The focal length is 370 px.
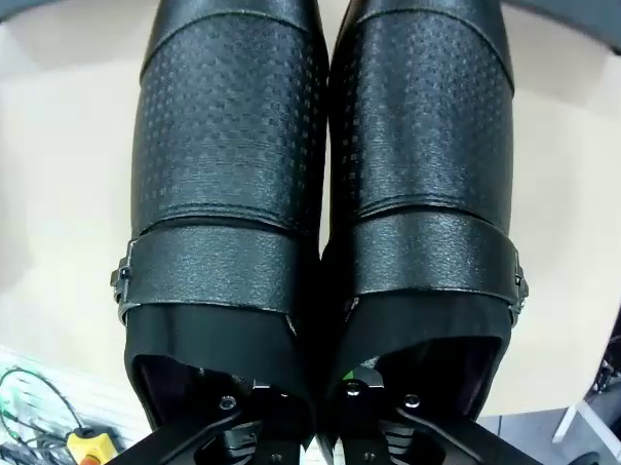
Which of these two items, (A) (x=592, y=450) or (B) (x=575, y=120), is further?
(A) (x=592, y=450)

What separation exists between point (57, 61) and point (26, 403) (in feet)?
2.10

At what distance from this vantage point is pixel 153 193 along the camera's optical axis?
10.5 cm

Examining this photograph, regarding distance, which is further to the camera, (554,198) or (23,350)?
(23,350)

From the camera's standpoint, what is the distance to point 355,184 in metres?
0.11

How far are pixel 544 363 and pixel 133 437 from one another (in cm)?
61.8

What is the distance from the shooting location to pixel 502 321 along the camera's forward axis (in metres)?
0.09

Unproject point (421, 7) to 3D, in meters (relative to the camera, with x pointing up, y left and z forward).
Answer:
(0.074, -0.036, 0.103)

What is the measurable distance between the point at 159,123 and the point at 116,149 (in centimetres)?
21.9

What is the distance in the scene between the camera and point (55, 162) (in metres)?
0.29

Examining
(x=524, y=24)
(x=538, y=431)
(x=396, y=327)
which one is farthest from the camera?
(x=538, y=431)

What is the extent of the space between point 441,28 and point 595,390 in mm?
1828

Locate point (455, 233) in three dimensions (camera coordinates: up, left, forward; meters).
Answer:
(0.000, -0.039, 0.094)

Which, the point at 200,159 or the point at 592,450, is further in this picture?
the point at 592,450

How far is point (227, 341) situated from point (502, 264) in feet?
0.26

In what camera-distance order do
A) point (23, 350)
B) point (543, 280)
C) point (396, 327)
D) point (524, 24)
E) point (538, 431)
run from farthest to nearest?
point (538, 431) → point (23, 350) → point (543, 280) → point (524, 24) → point (396, 327)

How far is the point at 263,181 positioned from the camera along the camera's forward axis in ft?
0.34

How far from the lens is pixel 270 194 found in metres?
0.10

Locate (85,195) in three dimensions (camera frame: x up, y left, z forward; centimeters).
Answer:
(3.5, 20.4, 29.5)

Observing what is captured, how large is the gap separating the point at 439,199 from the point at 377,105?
3.4cm

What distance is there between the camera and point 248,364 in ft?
0.30

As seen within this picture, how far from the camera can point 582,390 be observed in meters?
0.32

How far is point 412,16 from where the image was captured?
10.4 centimetres
